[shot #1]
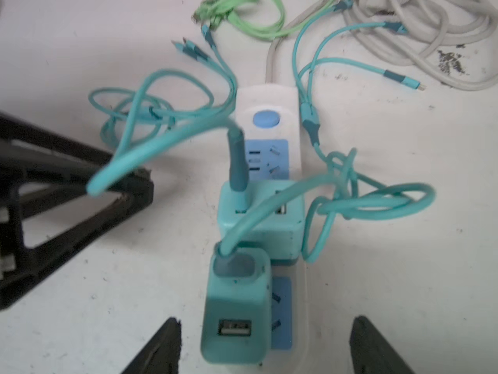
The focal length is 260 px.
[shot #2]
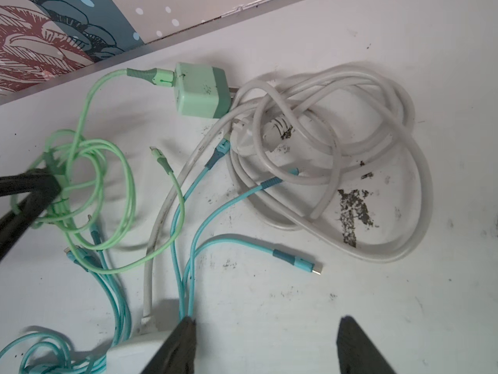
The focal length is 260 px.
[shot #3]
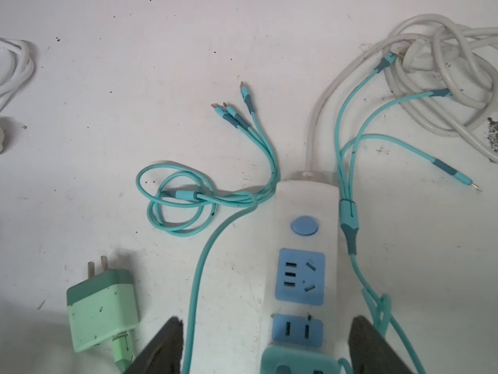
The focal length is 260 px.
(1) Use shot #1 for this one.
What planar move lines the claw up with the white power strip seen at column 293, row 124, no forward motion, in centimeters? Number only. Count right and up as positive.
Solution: 2.2, 3.3
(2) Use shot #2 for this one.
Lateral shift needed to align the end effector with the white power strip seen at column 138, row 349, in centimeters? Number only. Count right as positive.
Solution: -9.2
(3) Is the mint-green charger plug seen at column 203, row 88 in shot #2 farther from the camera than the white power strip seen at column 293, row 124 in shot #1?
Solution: Yes
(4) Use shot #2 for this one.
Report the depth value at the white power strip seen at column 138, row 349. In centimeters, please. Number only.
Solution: 18.9
